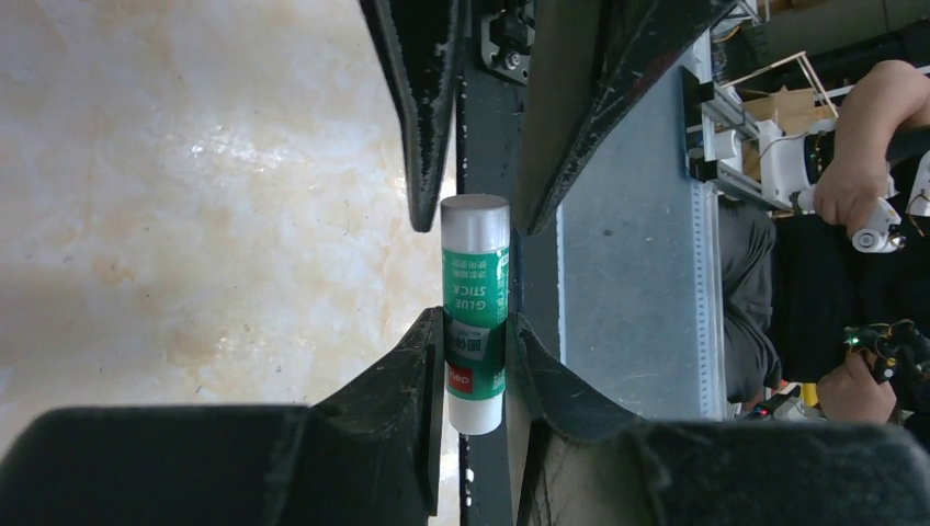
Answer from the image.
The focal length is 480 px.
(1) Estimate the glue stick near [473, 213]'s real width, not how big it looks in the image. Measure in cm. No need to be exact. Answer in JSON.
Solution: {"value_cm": 2}
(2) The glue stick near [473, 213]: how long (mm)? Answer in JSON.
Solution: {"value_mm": 74}
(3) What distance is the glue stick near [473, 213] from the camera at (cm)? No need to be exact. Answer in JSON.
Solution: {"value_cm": 12}
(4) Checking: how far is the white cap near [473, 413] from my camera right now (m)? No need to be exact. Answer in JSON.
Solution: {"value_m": 0.14}
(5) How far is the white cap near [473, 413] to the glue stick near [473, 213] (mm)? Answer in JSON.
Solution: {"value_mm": 63}
